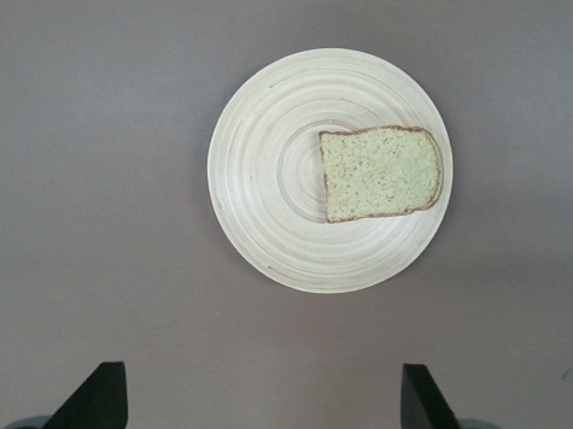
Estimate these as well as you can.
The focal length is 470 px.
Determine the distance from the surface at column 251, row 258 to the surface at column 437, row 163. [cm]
26.0cm.

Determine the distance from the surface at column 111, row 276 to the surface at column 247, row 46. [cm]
36.9cm.

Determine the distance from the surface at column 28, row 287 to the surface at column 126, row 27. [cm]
39.3cm.

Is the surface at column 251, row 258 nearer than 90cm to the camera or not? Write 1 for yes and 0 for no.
1

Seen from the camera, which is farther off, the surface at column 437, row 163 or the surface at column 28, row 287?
The surface at column 28, row 287.

